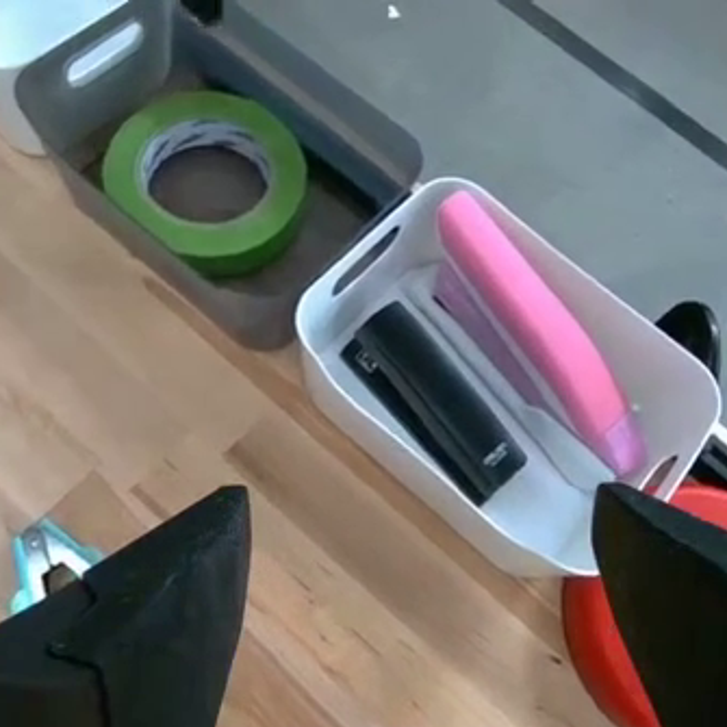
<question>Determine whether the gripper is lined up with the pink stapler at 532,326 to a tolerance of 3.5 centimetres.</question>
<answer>Nope</answer>
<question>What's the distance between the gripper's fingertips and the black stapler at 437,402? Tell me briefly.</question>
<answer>That's about 27.1 centimetres.</answer>
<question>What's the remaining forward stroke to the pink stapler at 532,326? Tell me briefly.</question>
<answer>Still 25.9 centimetres.</answer>
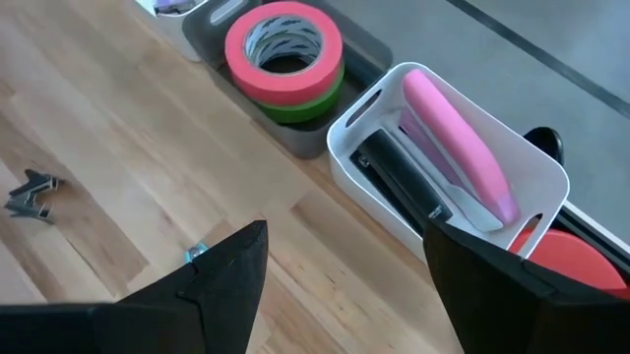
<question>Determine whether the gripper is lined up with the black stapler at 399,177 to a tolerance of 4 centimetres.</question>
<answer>Nope</answer>
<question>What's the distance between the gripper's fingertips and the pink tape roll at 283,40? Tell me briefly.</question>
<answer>That's about 31.5 centimetres.</answer>
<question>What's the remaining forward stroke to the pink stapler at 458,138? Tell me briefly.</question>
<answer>Still 19.8 centimetres.</answer>
